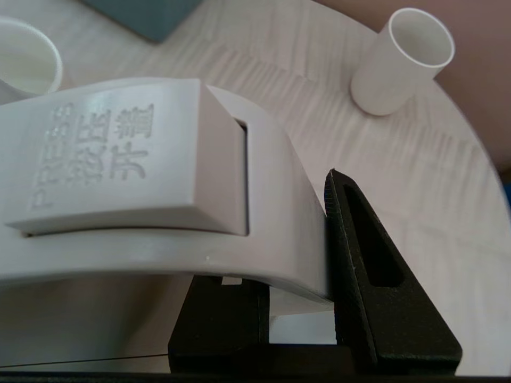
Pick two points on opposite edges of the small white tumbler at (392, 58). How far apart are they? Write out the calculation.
Actual size ≈ 6.9 cm
Edge pixels: (373, 44), (425, 83)
Size in pixels = √((425 − 373)² + (83 − 44)²) = 65 px
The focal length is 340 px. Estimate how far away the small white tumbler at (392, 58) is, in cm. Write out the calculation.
Depth = focal length × actual size ÷ size in pixels = 340 × 6.9 ÷ 65 = 36.1 cm
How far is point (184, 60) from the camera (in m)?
0.395
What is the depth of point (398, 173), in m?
0.404
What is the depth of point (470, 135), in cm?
45.1
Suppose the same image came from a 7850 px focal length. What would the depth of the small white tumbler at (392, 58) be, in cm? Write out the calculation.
Depth = focal length × actual size ÷ size in pixels = 7850 × 6.9 ÷ 65 = 833.3 cm
